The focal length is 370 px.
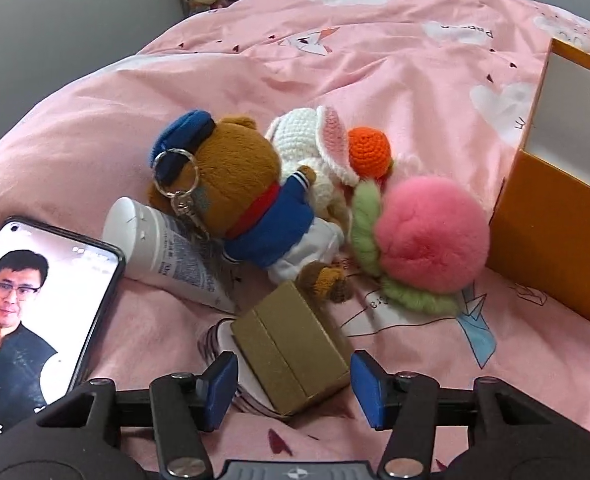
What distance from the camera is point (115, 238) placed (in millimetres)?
175

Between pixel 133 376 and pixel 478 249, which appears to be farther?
pixel 478 249

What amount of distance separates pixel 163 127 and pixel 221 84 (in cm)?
11.5

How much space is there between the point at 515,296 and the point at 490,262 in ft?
0.112

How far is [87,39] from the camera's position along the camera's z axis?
4.153ft

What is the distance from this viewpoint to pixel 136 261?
0.571 ft

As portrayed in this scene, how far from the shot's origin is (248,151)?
0.199 m

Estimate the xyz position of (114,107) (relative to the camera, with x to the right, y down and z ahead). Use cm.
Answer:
(-14.2, -10.7, 25.6)

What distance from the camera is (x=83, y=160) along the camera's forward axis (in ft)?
0.647

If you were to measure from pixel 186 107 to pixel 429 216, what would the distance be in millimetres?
234

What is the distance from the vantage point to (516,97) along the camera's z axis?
0.385 m

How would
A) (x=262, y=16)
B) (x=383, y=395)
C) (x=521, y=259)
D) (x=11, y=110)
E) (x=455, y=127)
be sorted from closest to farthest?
(x=383, y=395), (x=521, y=259), (x=455, y=127), (x=262, y=16), (x=11, y=110)

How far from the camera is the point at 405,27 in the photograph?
58.6 centimetres

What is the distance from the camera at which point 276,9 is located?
0.697 m

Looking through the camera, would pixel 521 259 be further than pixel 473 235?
Yes

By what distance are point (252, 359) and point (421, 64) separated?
1.340 feet

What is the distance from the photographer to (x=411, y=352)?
0.218 meters

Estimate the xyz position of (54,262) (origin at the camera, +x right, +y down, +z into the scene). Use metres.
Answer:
(-0.111, 0.008, 0.145)

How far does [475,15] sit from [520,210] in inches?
25.58

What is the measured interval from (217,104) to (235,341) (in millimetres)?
233

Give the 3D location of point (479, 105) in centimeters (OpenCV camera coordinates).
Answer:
(20.7, -15.6, 36.5)

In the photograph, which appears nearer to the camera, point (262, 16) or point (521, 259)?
point (521, 259)

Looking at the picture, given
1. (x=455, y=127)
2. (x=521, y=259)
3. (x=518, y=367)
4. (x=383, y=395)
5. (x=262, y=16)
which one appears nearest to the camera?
(x=383, y=395)
